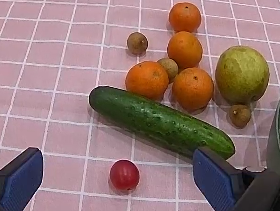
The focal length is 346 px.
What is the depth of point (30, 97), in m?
0.386
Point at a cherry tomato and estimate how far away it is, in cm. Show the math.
Pixel: (125, 175)
Opposite edges: (108, 177), (140, 177)
Apparent span = 140 - 108 = 32 px
Physical span ≈ 3.0 cm
Depth = focal length * physical span / apparent span = 346 * 3.0 / 32 = 32.4 cm
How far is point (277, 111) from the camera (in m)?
0.291
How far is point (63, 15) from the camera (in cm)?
47.0
